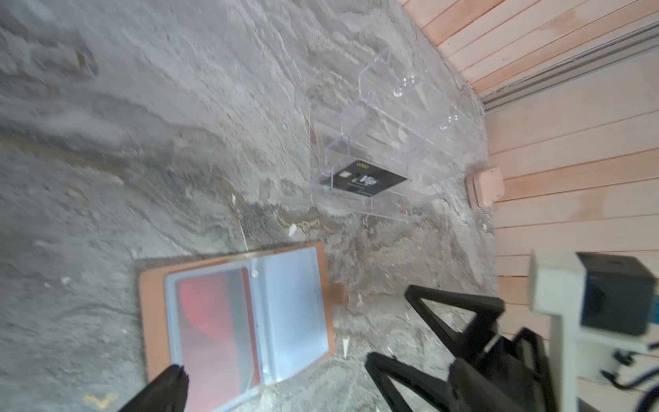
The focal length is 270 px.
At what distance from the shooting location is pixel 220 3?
0.229 metres

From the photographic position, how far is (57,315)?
131mm

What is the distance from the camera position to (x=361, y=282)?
30.5 cm

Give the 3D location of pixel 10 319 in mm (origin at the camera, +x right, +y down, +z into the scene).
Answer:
(-158, 52, 120)

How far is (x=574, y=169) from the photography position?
64.7cm

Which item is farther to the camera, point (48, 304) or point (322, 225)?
point (322, 225)

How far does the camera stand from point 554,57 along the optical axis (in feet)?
2.149

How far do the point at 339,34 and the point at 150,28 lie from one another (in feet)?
0.718

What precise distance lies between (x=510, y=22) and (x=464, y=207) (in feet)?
1.148

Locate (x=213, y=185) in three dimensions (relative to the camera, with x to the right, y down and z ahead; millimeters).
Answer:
(-90, -14, 201)

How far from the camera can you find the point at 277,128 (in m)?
0.251

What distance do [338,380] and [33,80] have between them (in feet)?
1.013

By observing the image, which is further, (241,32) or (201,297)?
(241,32)

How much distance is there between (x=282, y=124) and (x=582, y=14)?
0.660 meters

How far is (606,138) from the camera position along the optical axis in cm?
61.8

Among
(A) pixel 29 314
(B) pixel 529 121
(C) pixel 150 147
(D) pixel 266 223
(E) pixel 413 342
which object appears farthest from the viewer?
(B) pixel 529 121

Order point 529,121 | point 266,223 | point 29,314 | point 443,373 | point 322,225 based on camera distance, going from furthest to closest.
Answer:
1. point 529,121
2. point 443,373
3. point 322,225
4. point 266,223
5. point 29,314

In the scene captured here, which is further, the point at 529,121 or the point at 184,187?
the point at 529,121

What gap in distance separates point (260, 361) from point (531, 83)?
849 millimetres

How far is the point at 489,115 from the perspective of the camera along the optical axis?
2.561 feet

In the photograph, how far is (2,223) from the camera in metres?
0.124

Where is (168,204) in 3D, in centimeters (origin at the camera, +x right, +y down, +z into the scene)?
(-11.1, 0.0, 17.8)

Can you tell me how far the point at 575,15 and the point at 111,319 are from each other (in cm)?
82.7
